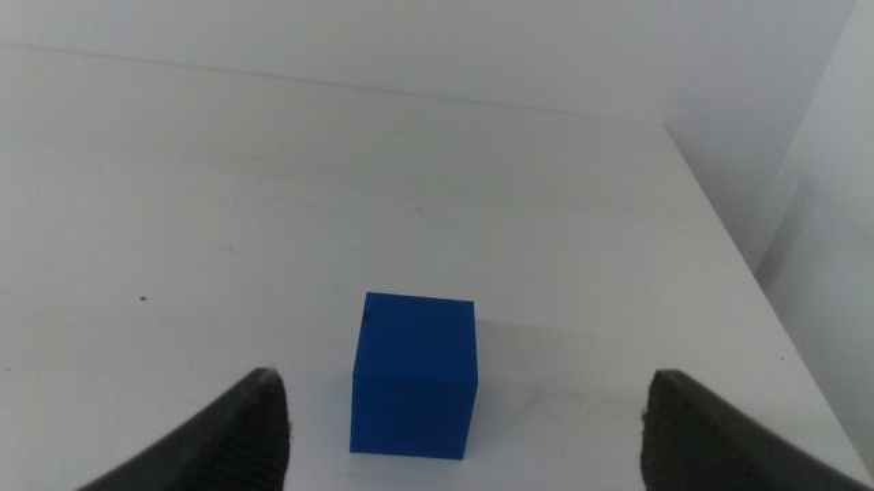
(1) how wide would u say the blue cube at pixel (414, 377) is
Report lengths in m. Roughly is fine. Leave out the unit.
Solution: 0.05
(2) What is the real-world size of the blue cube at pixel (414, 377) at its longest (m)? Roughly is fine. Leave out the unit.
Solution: 0.07
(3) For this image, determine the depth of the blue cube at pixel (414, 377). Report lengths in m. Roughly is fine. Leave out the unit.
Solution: 0.24
